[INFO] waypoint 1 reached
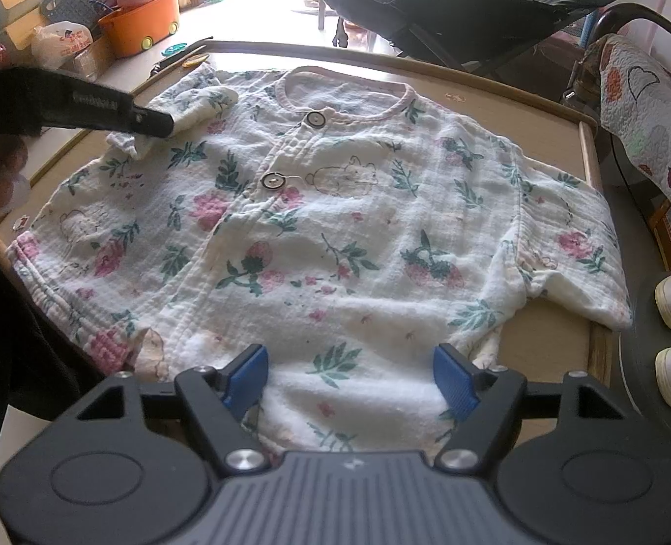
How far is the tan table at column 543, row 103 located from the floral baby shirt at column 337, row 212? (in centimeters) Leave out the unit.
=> 25.9
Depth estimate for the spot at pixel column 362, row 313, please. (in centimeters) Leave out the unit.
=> 16.9
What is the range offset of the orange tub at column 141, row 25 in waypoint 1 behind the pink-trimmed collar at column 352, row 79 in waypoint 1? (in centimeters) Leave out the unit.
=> 123.4
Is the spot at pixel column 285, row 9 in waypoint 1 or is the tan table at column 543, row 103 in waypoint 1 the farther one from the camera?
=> spot at pixel column 285, row 9 in waypoint 1
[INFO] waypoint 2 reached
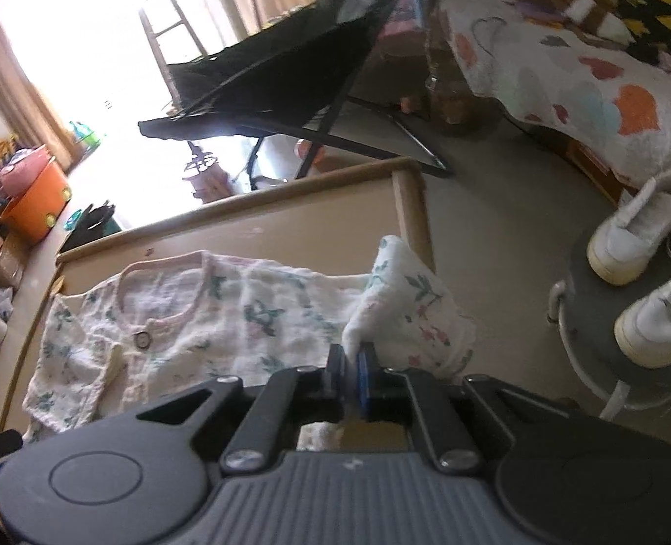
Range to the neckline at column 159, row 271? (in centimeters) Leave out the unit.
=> 32.3
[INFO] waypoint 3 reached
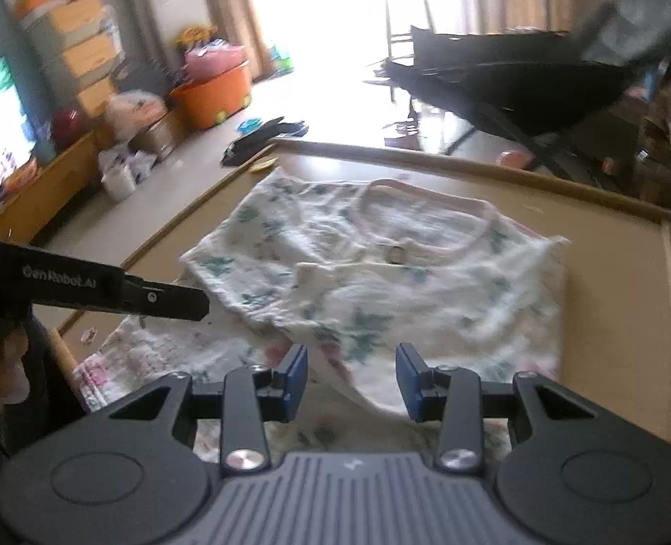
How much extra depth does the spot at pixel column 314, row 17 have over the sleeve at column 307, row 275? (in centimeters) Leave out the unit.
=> 225.4
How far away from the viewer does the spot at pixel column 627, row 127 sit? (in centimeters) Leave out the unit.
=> 89.7
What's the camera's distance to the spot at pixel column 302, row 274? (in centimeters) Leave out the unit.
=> 24.7
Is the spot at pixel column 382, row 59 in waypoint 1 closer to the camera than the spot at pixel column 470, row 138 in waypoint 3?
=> yes
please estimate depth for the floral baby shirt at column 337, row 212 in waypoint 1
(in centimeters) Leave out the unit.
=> 20.5
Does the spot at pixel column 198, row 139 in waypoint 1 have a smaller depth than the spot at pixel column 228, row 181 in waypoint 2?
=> yes
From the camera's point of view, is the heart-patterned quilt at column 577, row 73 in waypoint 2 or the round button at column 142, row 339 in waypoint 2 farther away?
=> heart-patterned quilt
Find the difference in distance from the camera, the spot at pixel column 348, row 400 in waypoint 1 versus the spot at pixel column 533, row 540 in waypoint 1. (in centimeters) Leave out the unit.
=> 10.8
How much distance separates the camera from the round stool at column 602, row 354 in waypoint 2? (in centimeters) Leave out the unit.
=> 35.3
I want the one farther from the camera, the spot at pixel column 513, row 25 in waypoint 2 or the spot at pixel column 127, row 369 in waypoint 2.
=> spot at pixel column 513, row 25 in waypoint 2
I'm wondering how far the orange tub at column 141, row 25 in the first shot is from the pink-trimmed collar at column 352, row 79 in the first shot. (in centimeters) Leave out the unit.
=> 210.5
